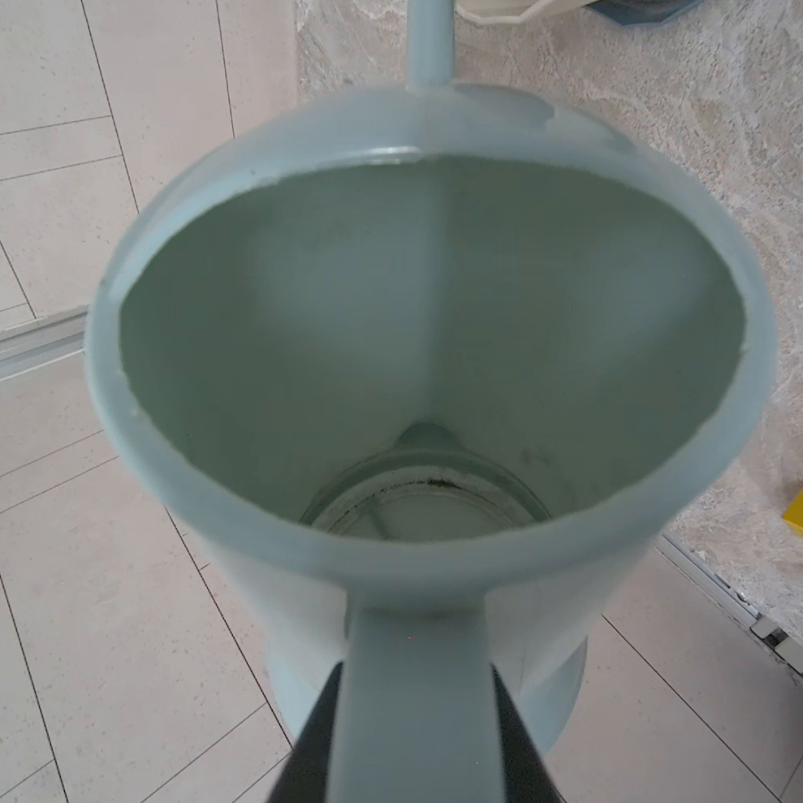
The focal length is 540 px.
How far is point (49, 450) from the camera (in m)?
0.508
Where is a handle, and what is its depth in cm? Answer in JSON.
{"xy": [416, 774], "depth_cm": 4.8}
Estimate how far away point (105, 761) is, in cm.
35.8
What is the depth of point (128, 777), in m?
0.354
